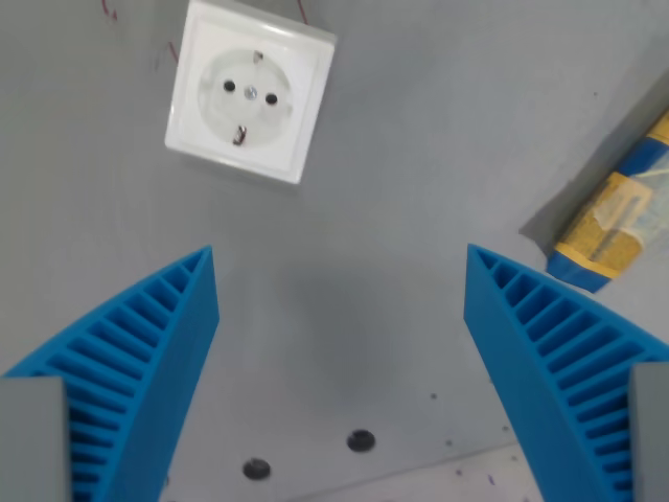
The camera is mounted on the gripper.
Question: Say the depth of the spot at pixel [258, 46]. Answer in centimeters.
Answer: 25.7 centimeters

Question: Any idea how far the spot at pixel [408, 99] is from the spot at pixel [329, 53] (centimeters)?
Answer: 6.7 centimeters

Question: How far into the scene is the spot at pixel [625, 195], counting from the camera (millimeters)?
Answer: 312 millimeters

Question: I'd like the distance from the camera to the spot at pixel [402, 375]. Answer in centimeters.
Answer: 38.2 centimeters

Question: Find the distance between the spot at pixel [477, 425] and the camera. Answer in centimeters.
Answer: 39.7 centimeters

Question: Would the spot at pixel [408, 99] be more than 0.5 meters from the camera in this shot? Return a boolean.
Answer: false

